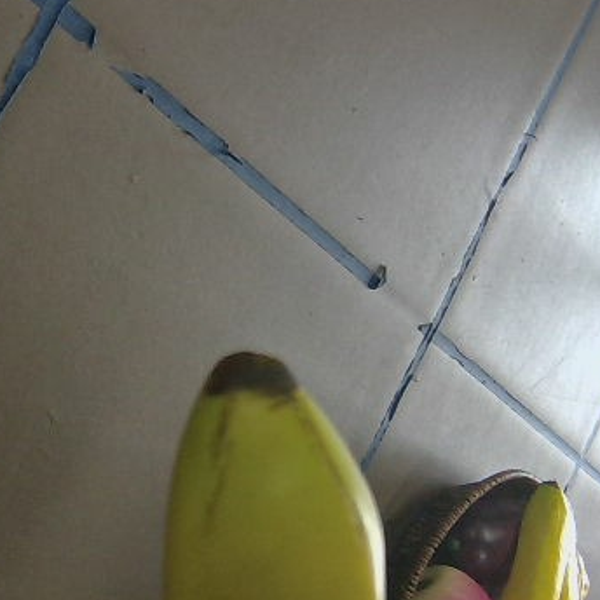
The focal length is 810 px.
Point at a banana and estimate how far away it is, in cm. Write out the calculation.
Location: (276, 564)
Edge pixels: (168, 525), (381, 525)
Size in pixels = 381 - 168 = 213 px
Real size ≈ 4.4 cm
Distance = focal length · real size / size in pixels = 810 · 4.4 / 213 = 16.7 cm
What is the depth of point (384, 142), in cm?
52.4
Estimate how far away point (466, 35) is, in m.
0.551
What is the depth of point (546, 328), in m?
0.752
